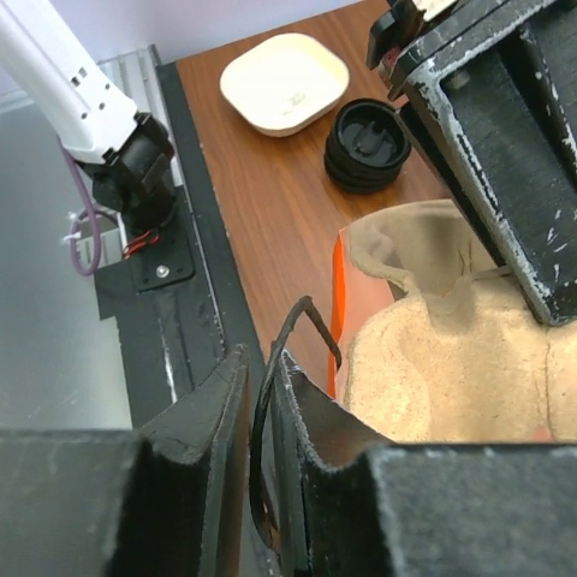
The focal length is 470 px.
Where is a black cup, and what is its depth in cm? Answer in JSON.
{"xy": [368, 147], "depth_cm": 52.0}
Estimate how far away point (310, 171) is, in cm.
57.4
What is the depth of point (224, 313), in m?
0.52
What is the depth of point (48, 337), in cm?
52.5
